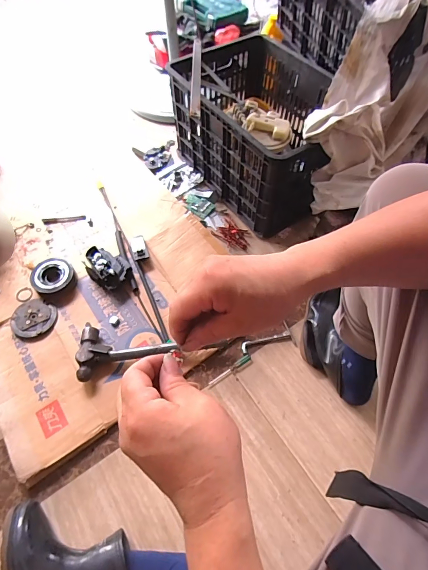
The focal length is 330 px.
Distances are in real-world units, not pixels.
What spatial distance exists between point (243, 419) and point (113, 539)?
30.8cm

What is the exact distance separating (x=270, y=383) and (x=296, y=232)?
1.505ft

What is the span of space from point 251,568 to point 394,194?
39.2 cm

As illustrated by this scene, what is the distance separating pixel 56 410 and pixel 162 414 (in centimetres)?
58.7

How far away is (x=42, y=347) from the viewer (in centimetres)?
78.3

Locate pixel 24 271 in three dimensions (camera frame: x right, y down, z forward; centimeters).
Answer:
(-51.4, -3.7, 89.9)

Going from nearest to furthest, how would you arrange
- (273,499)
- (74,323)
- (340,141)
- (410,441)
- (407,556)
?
1. (407,556)
2. (410,441)
3. (273,499)
4. (340,141)
5. (74,323)

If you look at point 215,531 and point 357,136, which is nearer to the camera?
point 215,531

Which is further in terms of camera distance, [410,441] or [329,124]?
[329,124]

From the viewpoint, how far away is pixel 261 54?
1.027 meters

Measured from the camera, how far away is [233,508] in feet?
0.712

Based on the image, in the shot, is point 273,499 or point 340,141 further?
point 340,141

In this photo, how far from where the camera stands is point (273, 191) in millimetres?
831

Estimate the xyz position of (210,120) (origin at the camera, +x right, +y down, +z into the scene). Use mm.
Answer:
(-8, -431, 864)

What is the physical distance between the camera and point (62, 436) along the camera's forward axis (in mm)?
680

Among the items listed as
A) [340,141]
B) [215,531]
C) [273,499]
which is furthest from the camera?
[340,141]

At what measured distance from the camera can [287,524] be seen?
61.7 cm

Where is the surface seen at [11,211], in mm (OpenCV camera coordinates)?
(-622, -226, 1011)

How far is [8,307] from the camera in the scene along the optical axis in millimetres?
846

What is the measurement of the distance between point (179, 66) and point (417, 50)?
61.1cm

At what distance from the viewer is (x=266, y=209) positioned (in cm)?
87.0

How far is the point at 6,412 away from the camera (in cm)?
70.5

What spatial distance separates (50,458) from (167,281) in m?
0.453
